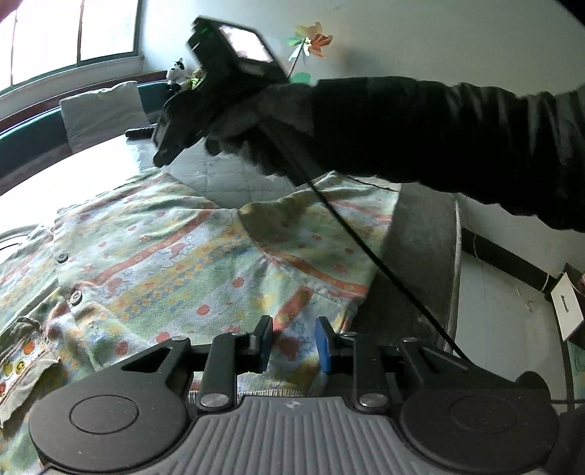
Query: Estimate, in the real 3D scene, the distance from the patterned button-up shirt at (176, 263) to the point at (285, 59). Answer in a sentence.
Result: The point at (285, 59) lies at a distance from the patterned button-up shirt at (176, 263) of about 1714 mm.
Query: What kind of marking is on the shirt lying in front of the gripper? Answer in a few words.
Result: Multicoloured spots and splotches
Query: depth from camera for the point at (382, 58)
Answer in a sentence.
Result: Looking through the camera, the point at (382, 58) is about 1125 mm away.
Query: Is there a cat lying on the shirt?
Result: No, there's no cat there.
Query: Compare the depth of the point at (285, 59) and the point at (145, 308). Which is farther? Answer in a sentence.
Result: Of the pair the point at (285, 59) and the point at (145, 308), the one farther out is the point at (285, 59).
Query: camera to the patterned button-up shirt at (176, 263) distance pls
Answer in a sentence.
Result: The distance from the camera to the patterned button-up shirt at (176, 263) comes out to 201 mm.
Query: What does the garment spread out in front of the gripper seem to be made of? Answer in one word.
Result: Fabric
